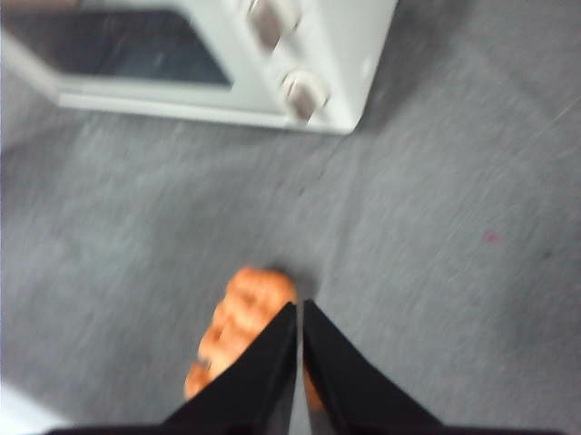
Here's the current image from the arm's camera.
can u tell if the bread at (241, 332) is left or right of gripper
Should be left.
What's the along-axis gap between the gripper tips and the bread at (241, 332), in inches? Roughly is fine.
6 inches.
